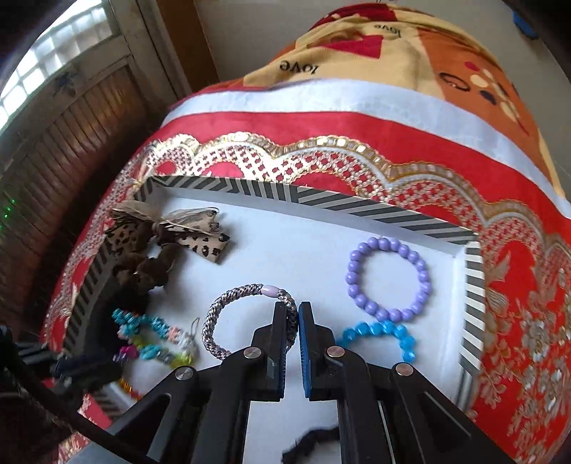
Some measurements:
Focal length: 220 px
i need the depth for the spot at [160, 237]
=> 17.5 cm
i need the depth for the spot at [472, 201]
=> 14.6 cm
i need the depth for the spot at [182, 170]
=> 23.2 cm
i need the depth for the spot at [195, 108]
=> 24.8 cm
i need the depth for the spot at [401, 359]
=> 12.1 cm
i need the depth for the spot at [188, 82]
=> 42.6 cm
